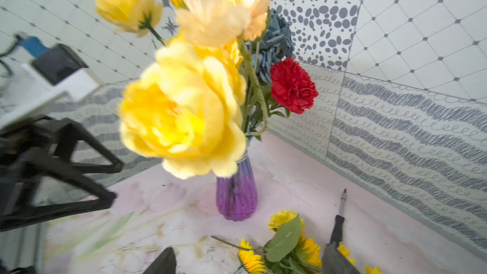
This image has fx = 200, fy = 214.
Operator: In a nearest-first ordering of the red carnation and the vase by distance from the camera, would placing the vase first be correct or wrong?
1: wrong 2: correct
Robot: 1: wrong
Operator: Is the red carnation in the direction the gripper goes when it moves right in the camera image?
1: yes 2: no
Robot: 1: yes
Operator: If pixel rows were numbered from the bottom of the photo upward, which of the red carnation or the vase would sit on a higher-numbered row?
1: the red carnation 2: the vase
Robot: 1: the red carnation
